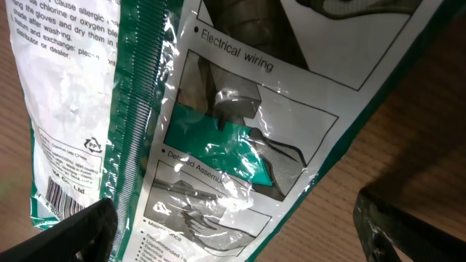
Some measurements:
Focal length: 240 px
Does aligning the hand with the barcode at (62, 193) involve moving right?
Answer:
no
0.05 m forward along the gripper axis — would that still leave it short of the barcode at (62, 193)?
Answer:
no
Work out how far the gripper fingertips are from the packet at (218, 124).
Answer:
0.039 m
